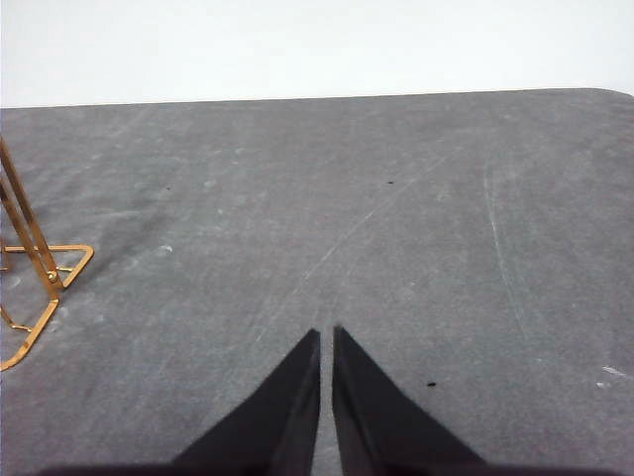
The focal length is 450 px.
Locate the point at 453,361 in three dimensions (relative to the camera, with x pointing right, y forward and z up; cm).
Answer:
(7.5, 26.2, -7.3)

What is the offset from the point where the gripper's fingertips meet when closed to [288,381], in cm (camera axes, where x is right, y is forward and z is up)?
(-0.8, -3.2, 0.0)

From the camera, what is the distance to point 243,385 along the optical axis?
252mm

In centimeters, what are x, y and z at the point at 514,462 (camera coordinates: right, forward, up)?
(8.9, 21.2, -10.7)

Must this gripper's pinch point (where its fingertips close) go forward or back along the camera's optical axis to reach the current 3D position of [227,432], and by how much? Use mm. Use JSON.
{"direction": "back", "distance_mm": 49}

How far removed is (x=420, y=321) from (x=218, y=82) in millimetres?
535

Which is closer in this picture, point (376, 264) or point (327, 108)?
point (376, 264)

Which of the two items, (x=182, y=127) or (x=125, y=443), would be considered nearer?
(x=125, y=443)

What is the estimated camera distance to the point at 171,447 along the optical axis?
0.731 feet

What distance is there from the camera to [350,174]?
469mm

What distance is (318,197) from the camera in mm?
428

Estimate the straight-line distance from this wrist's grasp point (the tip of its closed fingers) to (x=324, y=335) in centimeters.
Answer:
16.2

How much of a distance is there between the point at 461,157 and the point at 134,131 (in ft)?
1.37

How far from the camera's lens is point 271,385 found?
0.295ft

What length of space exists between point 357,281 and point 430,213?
114 mm

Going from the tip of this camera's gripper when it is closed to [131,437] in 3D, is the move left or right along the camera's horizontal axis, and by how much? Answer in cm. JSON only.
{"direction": "left", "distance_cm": 9.9}

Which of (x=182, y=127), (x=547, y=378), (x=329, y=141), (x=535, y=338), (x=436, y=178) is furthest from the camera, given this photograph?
(x=182, y=127)

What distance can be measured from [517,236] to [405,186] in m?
0.12

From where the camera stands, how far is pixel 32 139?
580 millimetres

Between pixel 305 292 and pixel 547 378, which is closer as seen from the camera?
pixel 547 378

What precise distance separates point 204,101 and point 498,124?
0.43 meters

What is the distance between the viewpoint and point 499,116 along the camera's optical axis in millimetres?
596

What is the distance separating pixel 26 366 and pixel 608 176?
0.51 meters

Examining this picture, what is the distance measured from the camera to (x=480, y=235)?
0.37m

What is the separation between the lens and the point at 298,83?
67.9 centimetres

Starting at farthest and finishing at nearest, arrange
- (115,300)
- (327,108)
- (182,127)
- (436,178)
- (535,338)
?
(327,108), (182,127), (436,178), (115,300), (535,338)

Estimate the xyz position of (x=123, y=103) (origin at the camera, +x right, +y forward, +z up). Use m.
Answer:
(-0.313, 0.697, 0.207)
